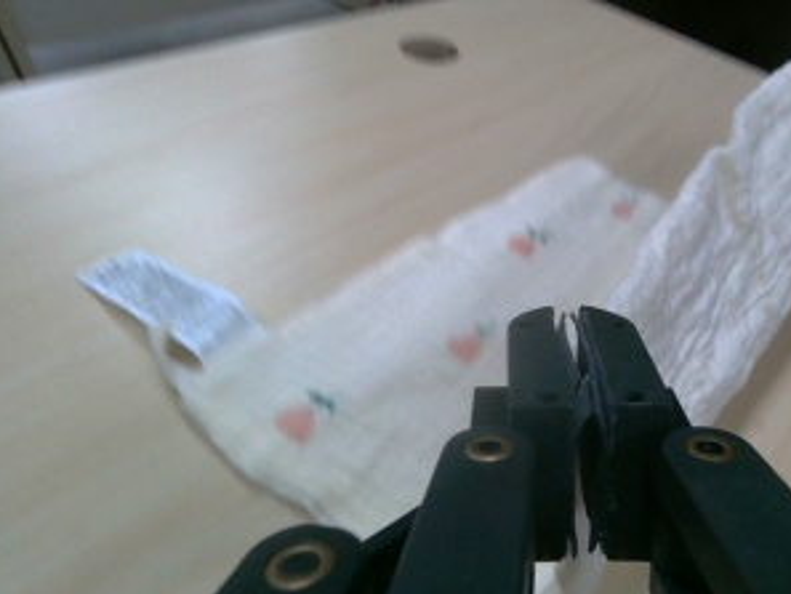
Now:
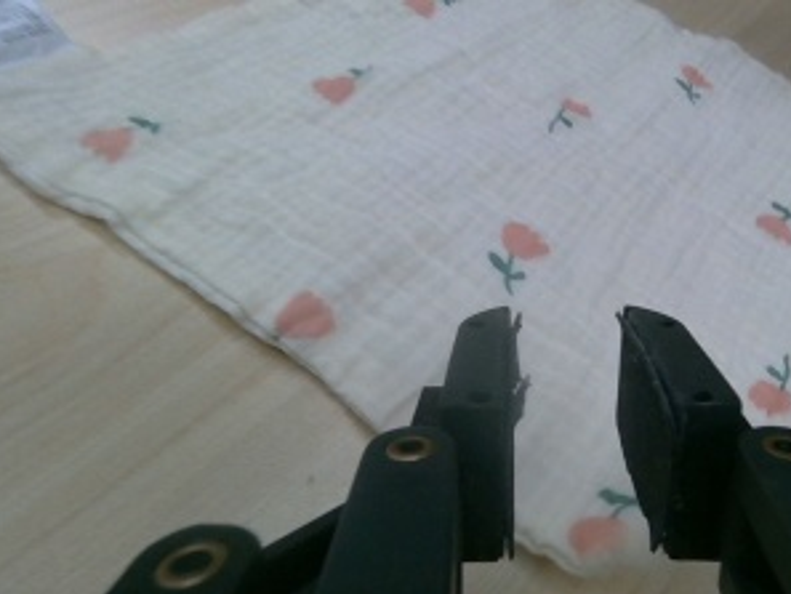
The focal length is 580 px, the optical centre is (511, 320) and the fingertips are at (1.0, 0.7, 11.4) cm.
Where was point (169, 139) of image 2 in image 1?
[343, 418]
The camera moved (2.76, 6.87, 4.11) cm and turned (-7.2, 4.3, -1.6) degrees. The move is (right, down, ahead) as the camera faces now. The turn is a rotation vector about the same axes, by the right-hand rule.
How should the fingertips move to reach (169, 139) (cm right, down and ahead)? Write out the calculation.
In image 1: (343, 418)
Lens distortion: small
With the camera's turn undone = (343, 418) rotated by (7.2, -4.3, 1.6) degrees = (295, 340)
Parallax in y = 340 - 139 = 201 px
Pixels from centre = 340 - 320 = 20 px
Depth = (focal length · move down - pixels from centre · move ahead) / parallax = (580 · 6.87 - 20 · 4.11) / 201 = (3984.6 - 82.2) / 201 = 3902.4 / 201 = 19.4 cm
Right of the camera ≈ -11.6 cm
Down from the camera ≈ -6.1 cm
Offset = (right, down, depth) - fingertips = (-11.6, -6.1, 19.4) - (1.0, 0.7, 11.4) = (-12.6, -6.8, 8.0) cm
Between the fingers? no
